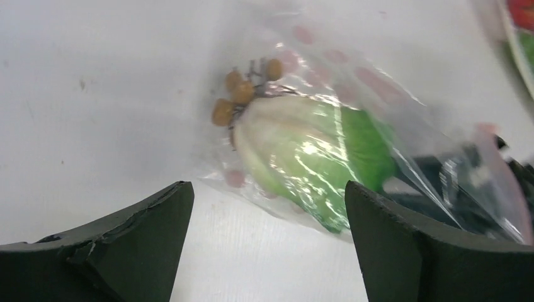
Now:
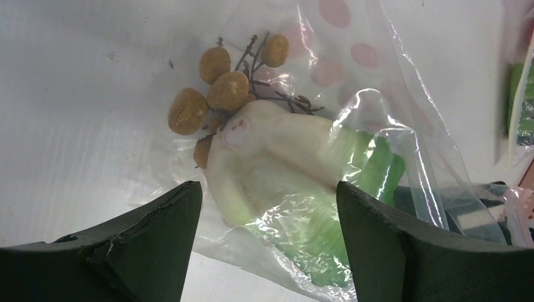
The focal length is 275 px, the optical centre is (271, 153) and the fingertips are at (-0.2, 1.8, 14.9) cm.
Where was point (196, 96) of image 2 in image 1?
[223, 100]
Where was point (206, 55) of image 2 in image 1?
[227, 76]
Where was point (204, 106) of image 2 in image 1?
[230, 106]
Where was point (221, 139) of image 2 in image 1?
[238, 119]
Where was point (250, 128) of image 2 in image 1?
[252, 108]
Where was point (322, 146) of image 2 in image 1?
[304, 111]
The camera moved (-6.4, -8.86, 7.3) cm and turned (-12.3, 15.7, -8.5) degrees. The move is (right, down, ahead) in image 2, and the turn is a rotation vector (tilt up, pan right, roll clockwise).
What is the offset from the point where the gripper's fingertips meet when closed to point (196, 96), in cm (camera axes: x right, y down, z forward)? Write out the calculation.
Match in image 1: (223, 100)
Lens distortion: small
Corrected for the turn = (223, 100) rotated by (12.3, -15.7, 8.5) degrees = (147, 13)
Parallax in y = 13 - 96 = -83 px
Pixels from centre = 13 - 153 = -140 px
Depth = (focal length * move down - pixels from centre * move ahead) / parallax = (275 * (-8.86) - (-140) * 7.3) / (-83) = (-2436.5 - (-1022)) / (-83) = -1414.5 / (-83) = 17.0 cm
Right of the camera = (x - centre x) * depth / focal length = (196 - 271) * 17.0 / 275 = -4.6 cm
Down from the camera = (y - centre y) * depth / focal length = (96 - 153) * 17.0 / 275 = -3.5 cm
Offset = (right, down, depth) - fingertips = (-4.6, -3.5, 17.0) - (-0.2, 1.8, 14.9) = (-4.4, -5.3, 2.1) cm
Is that point where the fingertips would close? no
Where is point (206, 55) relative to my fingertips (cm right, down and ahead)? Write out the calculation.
Match in image 1: (227, 76)
Lens distortion: small
Corrected for the turn = (227, 76) rotated by (12.3, -15.7, 8.5) degrees = (155, -16)
Parallax in y = -16 - 55 = -71 px
Pixels from centre = -16 - 153 = -169 px
Depth = (focal length * move down - pixels from centre * move ahead) / parallax = (275 * (-8.86) - (-169) * 7.3) / (-71) = (-2436.5 - (-1233.7)) / (-71) = -1202.8 / (-71) = 16.9 cm
Right of the camera = (x - centre x) * depth / focal length = (206 - 271) * 16.9 / 275 = -4.0 cm
Down from the camera = (y - centre y) * depth / focal length = (55 - 153) * 16.9 / 275 = -6.0 cm
Offset = (right, down, depth) - fingertips = (-4.0, -6.0, 16.9) - (-0.2, 1.8, 14.9) = (-3.8, -7.8, 2.0) cm
Is that point where the fingertips would close? no
